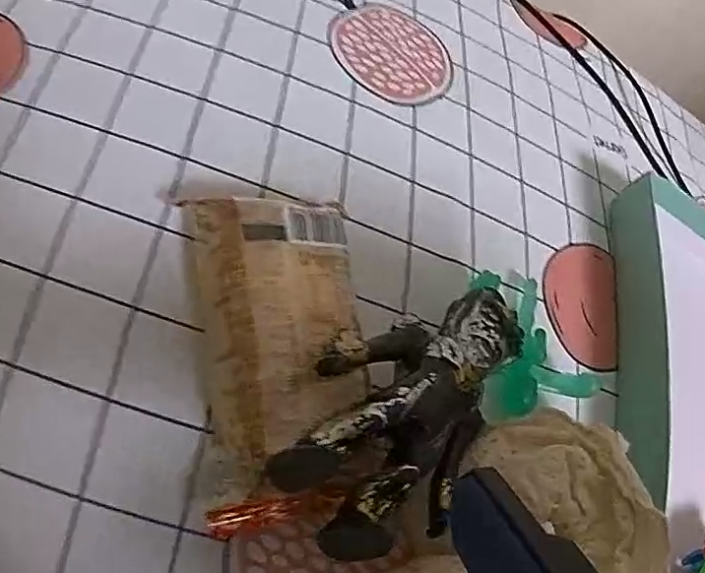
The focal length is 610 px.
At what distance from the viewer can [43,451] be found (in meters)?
0.144

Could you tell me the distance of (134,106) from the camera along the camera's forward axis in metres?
0.200

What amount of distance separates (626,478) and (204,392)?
131mm

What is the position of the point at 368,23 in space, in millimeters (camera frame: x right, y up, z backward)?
(13, 127, -276)

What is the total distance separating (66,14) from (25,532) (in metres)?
0.192

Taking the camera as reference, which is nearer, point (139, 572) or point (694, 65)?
point (139, 572)

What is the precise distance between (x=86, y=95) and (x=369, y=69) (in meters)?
0.125

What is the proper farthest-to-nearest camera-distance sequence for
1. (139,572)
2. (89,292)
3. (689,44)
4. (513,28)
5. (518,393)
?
(689,44), (513,28), (518,393), (89,292), (139,572)

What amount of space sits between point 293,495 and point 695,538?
8.42 inches

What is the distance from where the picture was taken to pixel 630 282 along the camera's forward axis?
26.5cm

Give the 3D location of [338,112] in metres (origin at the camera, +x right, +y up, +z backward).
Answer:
(-0.004, 0.070, -0.240)

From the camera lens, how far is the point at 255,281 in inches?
6.46

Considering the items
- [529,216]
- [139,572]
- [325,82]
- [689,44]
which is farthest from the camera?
[689,44]

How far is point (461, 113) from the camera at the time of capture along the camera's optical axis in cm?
27.5

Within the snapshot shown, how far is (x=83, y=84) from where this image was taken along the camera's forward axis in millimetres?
194

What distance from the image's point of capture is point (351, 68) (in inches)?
10.04

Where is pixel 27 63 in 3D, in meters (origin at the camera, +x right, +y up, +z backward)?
(-0.115, 0.084, -0.188)

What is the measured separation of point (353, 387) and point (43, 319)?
91mm

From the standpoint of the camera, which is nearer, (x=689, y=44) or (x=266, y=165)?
(x=266, y=165)

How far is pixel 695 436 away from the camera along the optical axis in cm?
26.3

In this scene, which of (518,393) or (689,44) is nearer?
(518,393)

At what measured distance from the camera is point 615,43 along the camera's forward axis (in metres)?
0.418

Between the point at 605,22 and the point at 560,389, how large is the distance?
32.1cm
